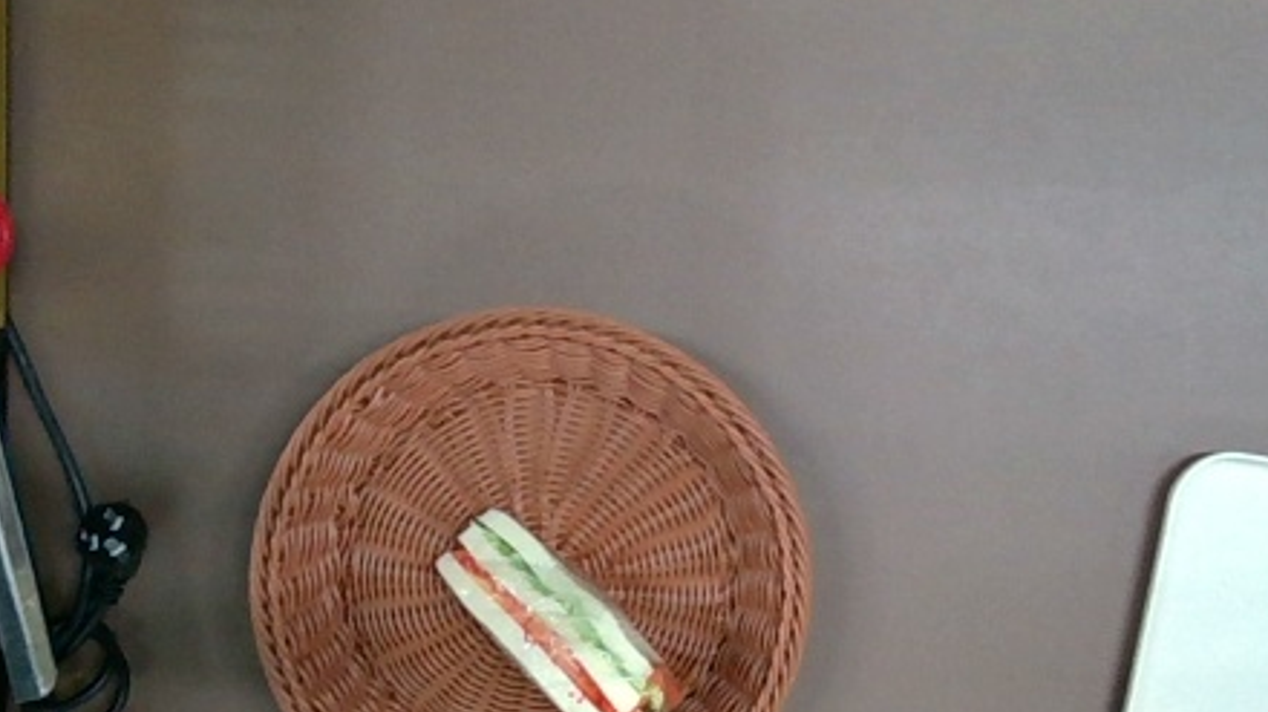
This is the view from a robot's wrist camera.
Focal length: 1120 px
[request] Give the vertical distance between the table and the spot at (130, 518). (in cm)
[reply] 2.3
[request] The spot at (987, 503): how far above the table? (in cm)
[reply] 0.0
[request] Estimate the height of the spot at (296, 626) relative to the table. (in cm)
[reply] 4.2
